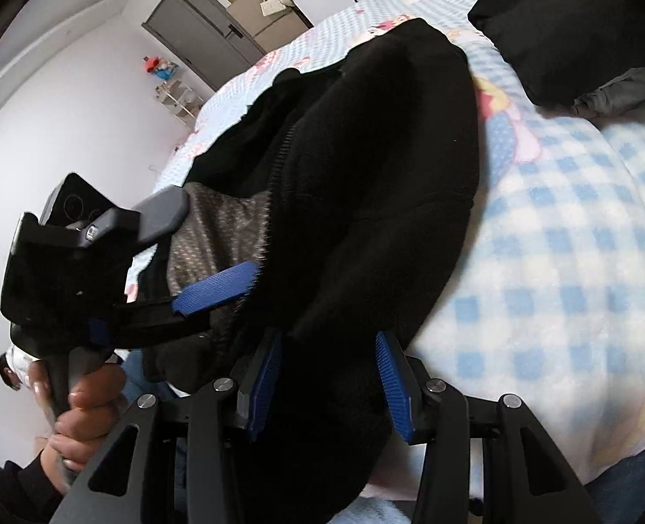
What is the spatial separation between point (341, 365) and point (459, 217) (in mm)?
104

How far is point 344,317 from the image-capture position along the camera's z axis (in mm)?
133

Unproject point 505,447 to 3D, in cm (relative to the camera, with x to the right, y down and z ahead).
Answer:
(5.1, 5.1, 4.7)

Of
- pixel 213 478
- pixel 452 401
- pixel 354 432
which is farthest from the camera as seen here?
pixel 354 432

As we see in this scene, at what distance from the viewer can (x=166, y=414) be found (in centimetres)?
6.4

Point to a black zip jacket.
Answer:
(370, 179)

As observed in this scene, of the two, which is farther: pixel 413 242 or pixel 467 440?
pixel 413 242

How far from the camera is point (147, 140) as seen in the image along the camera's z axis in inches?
75.23

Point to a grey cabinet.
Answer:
(205, 29)

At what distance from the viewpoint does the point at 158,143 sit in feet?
6.580

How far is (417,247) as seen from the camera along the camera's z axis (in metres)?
0.136

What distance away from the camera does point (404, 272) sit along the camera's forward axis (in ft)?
0.446

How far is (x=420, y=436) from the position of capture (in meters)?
0.061

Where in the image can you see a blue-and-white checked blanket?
(564, 265)

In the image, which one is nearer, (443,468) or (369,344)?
(443,468)

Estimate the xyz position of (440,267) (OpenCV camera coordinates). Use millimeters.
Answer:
(64, 3, 135)

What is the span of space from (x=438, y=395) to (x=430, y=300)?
2.80 inches

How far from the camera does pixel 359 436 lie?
0.110 meters

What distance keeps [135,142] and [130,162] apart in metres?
0.203

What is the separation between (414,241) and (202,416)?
0.410ft
